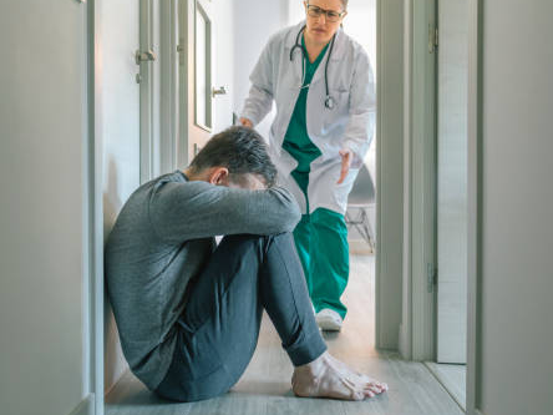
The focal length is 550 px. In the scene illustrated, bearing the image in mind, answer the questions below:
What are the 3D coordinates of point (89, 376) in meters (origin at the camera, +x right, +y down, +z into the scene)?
(-0.40, 0.36, 1.15)

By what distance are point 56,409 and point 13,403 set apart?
0.63 feet

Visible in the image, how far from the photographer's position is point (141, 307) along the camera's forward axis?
126 centimetres

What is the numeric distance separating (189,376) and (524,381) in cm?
73

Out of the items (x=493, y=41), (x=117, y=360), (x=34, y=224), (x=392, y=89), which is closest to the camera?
(x=34, y=224)

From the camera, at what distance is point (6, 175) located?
762 millimetres

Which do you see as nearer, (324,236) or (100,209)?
(100,209)

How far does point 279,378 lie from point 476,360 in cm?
63

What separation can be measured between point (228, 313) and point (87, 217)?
39 cm

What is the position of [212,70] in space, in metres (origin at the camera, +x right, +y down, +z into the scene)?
(-0.34, -0.73, 2.92)

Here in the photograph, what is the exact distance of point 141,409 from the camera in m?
1.30

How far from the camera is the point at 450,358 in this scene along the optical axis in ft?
5.65

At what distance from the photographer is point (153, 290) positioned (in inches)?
49.4

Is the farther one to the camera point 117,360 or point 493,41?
point 117,360

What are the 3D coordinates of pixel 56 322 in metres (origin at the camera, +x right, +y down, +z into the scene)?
(-0.39, 0.21, 0.96)

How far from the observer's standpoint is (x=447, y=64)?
171 centimetres

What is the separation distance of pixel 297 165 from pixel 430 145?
648 millimetres

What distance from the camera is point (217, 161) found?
1377 millimetres

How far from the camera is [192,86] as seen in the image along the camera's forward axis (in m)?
2.17

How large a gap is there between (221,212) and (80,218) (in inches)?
11.9

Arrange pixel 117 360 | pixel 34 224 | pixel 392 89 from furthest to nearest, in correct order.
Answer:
pixel 392 89 > pixel 117 360 > pixel 34 224

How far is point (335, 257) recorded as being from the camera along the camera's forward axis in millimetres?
2181

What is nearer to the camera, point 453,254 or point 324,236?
point 453,254
